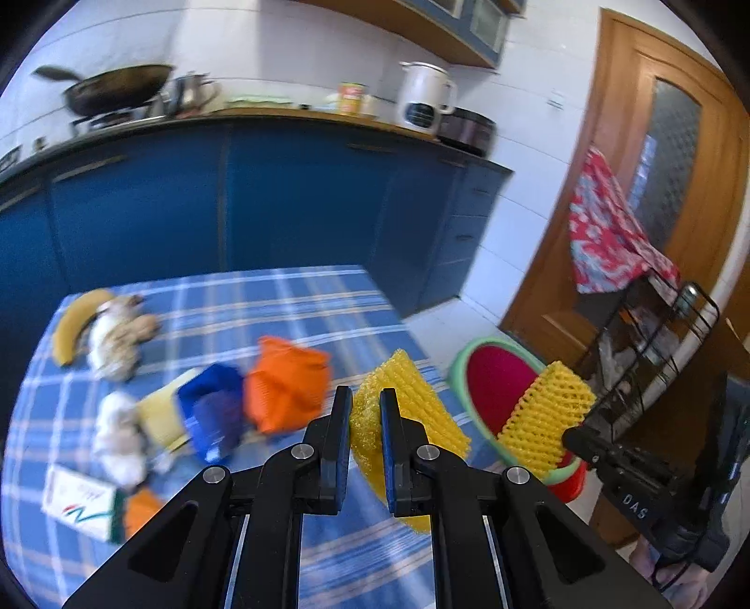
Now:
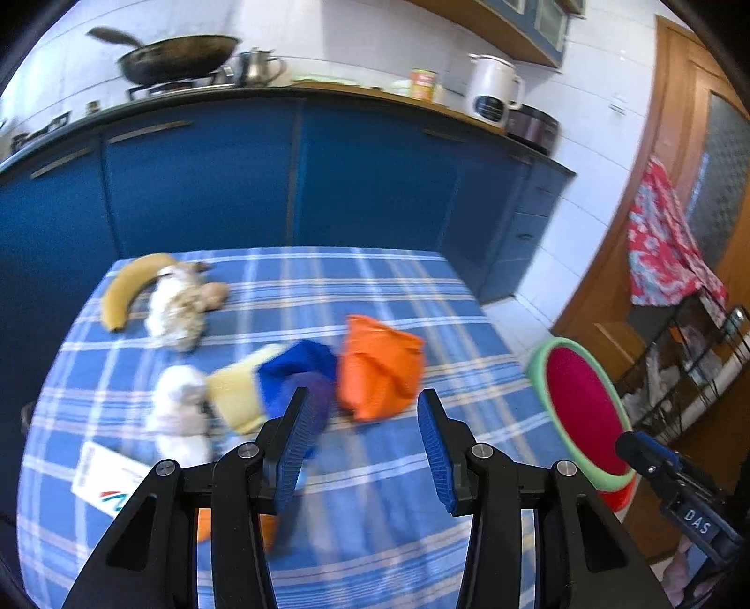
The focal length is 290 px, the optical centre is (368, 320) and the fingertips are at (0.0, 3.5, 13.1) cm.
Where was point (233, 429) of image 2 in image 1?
[164, 446]
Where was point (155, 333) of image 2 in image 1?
[96, 366]
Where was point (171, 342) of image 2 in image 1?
[109, 373]
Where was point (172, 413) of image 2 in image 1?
[110, 436]
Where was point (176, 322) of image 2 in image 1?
[111, 355]
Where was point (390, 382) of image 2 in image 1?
[292, 397]
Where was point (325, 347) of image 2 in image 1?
[232, 369]
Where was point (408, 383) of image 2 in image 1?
[312, 396]
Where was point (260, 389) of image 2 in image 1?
[181, 410]
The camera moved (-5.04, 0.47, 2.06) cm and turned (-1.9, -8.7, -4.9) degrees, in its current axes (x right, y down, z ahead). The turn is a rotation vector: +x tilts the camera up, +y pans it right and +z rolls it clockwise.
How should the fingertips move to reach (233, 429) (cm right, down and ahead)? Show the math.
Match in image 1: (164, 446)
Lens distortion: too large to triangulate
Depth by eye ≈ 19.0 cm
Right of the camera ≈ -10.2 cm
Down from the camera ≈ 8.3 cm
Offset = (right, down, depth) - fingertips = (-10.2, 8.3, 19.0) - (0.0, 3.5, 13.1) = (-10.2, 4.8, 5.9) cm
If I closed now, would that point be between the fingertips? no
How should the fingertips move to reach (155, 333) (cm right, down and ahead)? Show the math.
Match in image 1: (96, 366)
Lens distortion: too large to triangulate
Depth by eye ≈ 20.9 cm
Right of the camera ≈ -19.2 cm
Down from the camera ≈ 1.2 cm
Offset = (right, down, depth) - fingertips = (-19.2, 1.2, 20.9) - (0.0, 3.5, 13.1) = (-19.2, -2.3, 7.8) cm
If I closed now, would that point be between the fingertips? no
